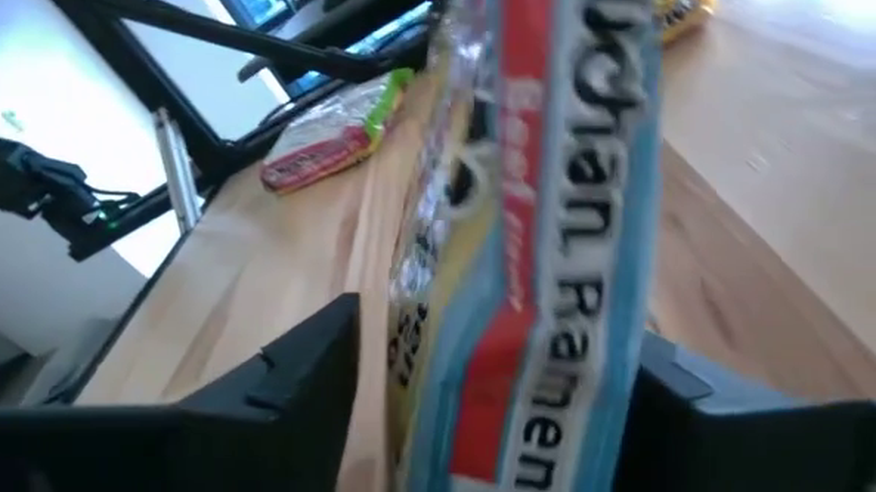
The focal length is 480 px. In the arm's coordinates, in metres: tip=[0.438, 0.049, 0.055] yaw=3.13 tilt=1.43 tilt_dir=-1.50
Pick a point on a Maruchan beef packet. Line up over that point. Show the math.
Maruchan beef packet: pixel (519, 279)
Going straight down, the gripper lands at: (560, 461)
Gap right in the image ≈ 0.019 m, after correcting for the viewing angle (in raw pixels, the point is left of the landing spot)
Gap up in the image ≈ -0.037 m, after correcting for the viewing angle (in raw pixels, the point is above the landing spot)
Image right, in the arm's axes = (cos(yaw), sin(yaw)) = (cos(3.13), sin(3.13)) = (-1.000, 0.012)
Image up, in the arm's axes = (-sin(yaw), cos(yaw)) = (-0.012, -1.000)
Move = gap right × image right + gap up × image up = 0.019 × (-1.000, 0.012) + (-0.037) × (-0.012, -1.000) = (-0.019, 0.037) m
New position = tip + move = (0.438, 0.049) + (-0.019, 0.037) = (0.419, 0.086) m
Distance to move = √((-0.019)² + 0.037²) = 0.042 m
Lined up before moving (within 0.02 m)? 0.042 ≥ 0.02, so no
